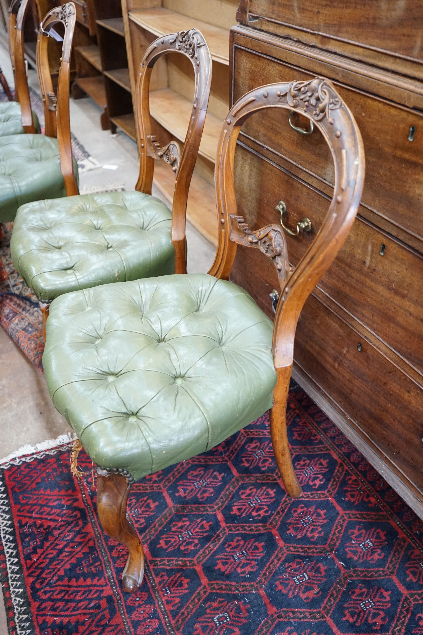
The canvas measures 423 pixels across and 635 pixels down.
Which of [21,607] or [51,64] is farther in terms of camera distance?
[51,64]

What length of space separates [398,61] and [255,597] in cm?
114

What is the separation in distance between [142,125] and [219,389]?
91cm

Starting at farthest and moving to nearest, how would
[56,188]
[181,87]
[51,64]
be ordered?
[51,64], [181,87], [56,188]

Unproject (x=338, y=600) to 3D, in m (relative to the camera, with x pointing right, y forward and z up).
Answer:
(0.29, 1.11, -0.65)

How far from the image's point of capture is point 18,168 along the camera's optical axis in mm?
1716

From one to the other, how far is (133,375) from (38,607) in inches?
24.0

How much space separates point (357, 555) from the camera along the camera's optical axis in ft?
3.92

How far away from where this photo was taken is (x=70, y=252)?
135 cm

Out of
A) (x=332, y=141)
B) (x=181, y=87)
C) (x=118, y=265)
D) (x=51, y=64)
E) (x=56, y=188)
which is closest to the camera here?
(x=332, y=141)

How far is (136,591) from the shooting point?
1133 millimetres

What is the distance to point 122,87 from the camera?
10.1ft

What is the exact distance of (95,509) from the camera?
1292 mm

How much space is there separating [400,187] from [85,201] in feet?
3.36

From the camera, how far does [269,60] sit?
1.10m

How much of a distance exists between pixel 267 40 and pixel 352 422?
94 cm

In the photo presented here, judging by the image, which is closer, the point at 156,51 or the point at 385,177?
the point at 385,177

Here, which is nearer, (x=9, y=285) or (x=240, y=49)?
(x=240, y=49)

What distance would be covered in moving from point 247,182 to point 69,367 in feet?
2.36

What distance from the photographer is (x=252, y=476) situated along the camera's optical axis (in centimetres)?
137

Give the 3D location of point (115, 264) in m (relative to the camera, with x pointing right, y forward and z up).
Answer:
(-0.27, 1.34, 0.15)

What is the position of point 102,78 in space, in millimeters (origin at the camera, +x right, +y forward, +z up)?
(-857, 3791, 1882)

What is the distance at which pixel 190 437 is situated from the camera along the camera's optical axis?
0.92 meters
